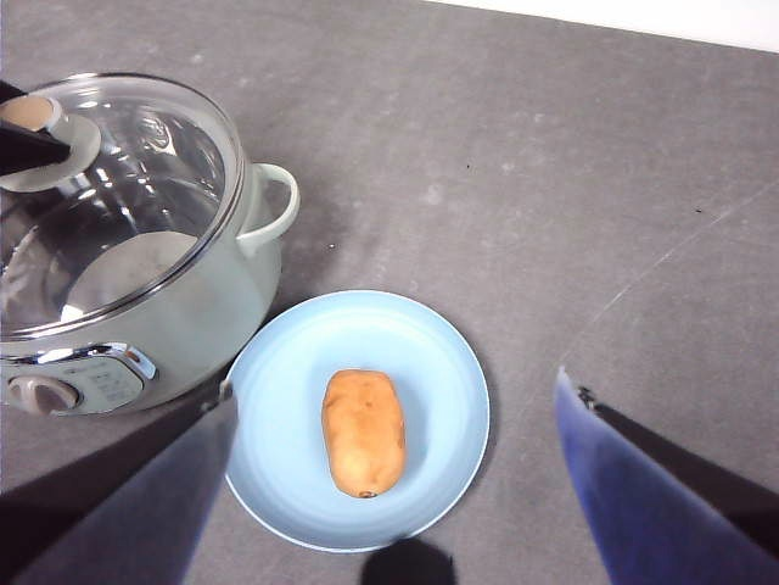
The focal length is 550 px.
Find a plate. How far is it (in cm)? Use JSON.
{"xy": [366, 329], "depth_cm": 45.6}
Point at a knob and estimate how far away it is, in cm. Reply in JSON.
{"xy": [39, 395], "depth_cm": 34.7}
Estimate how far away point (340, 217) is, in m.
0.534
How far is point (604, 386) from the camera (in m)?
0.432
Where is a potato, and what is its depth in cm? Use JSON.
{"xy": [360, 407], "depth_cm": 36.7}
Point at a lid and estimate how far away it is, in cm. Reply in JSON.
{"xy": [90, 243], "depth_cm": 48.8}
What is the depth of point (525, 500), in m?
0.389
